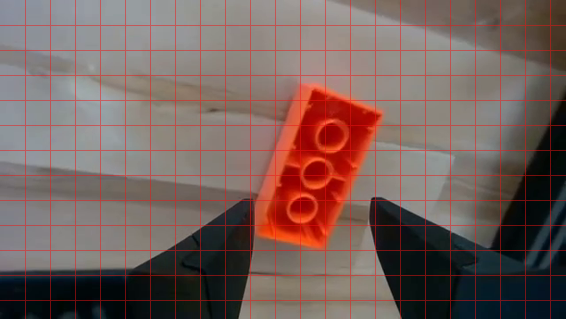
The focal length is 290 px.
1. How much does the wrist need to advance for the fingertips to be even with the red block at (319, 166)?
0.02 meters
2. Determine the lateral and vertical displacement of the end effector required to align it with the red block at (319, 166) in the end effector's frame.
right by 0.00 meters, then up by 0.01 meters
